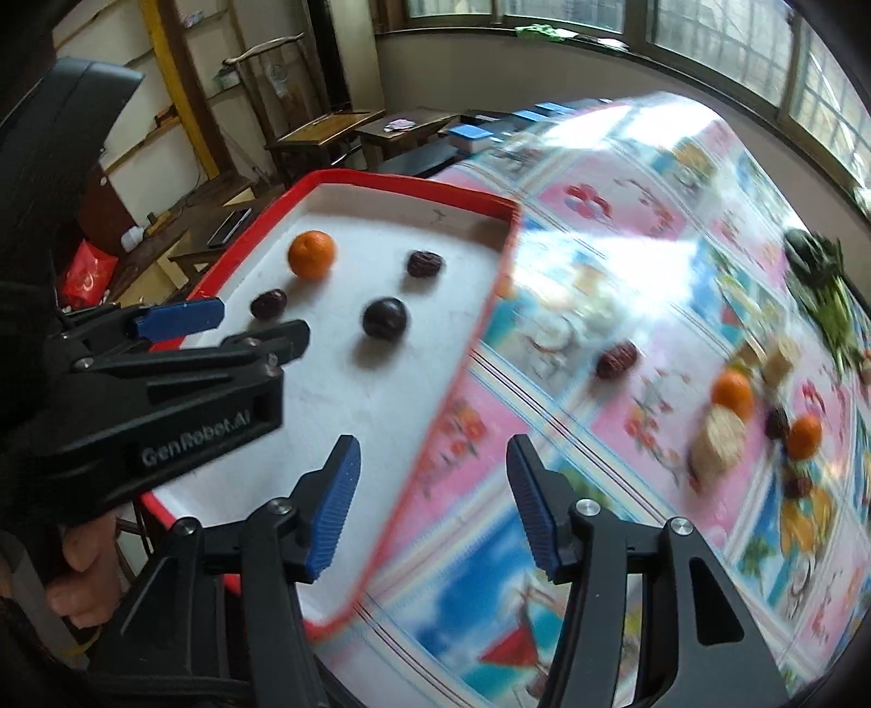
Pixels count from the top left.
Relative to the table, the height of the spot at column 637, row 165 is 0.035 m.
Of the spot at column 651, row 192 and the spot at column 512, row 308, the spot at column 512, row 308 is lower.
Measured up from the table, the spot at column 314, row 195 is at 0.023 m.
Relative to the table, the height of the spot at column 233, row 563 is 0.101 m.
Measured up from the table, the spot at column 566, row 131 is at 0.044 m.
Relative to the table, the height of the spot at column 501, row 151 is 0.029 m.
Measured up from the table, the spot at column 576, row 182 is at 0.019 m.
